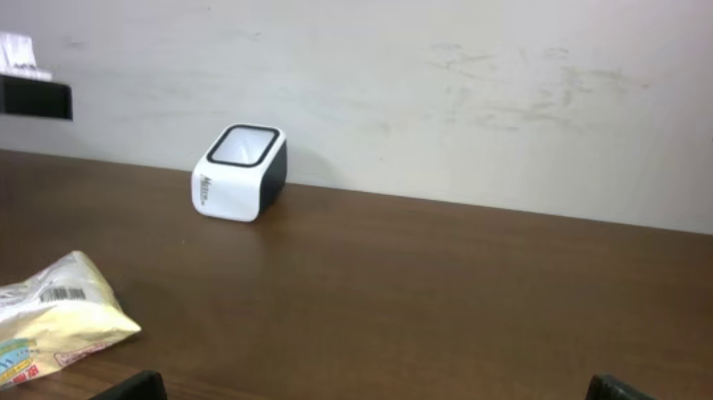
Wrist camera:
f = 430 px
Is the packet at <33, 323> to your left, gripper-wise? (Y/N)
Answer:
Y
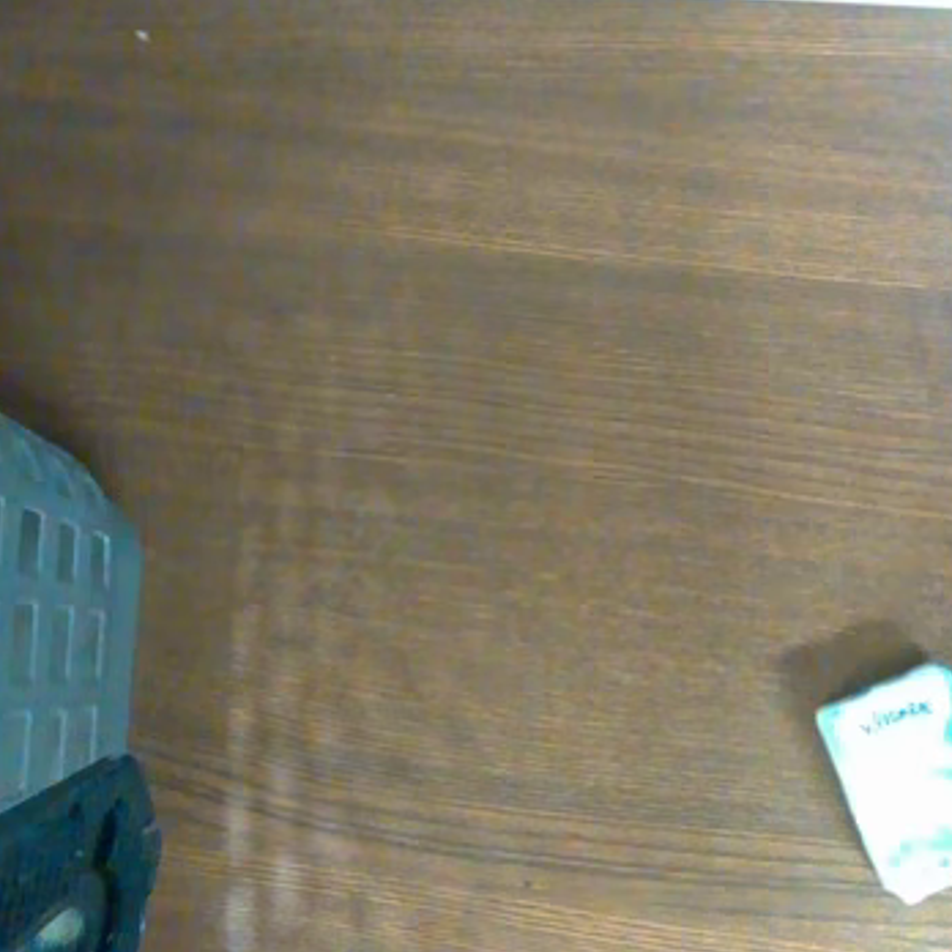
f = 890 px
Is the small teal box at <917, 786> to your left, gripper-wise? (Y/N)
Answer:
N
